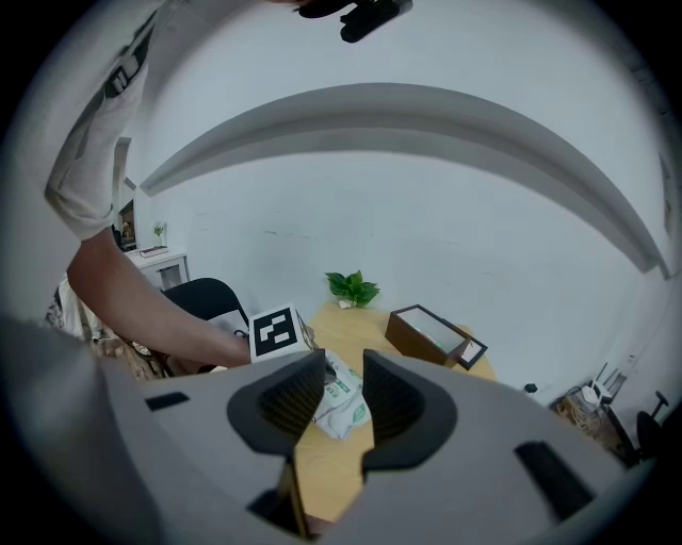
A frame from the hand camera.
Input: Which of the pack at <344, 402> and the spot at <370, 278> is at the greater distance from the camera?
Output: The spot at <370, 278>, it's more distant.
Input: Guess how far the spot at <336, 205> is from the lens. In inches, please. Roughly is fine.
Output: Depth: 24 in.
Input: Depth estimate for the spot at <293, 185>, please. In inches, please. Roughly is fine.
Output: Around 25 in.
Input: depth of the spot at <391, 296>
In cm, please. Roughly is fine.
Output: Maybe 62 cm.
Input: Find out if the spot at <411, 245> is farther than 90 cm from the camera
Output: no
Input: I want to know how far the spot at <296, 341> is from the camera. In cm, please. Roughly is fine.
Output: I'd say 17 cm.
